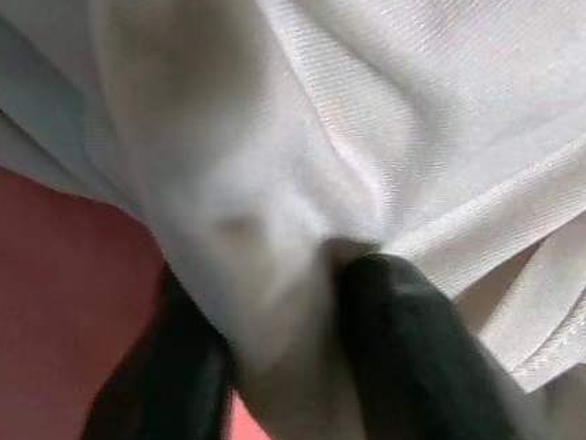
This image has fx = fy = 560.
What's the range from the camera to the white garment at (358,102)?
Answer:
7.6 cm
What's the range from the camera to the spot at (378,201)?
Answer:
8.5 cm
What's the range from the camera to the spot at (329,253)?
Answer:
8.1 cm
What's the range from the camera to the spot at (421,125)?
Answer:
8.0 cm
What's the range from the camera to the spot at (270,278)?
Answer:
7.2 cm
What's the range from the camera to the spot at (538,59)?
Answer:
8.1 cm
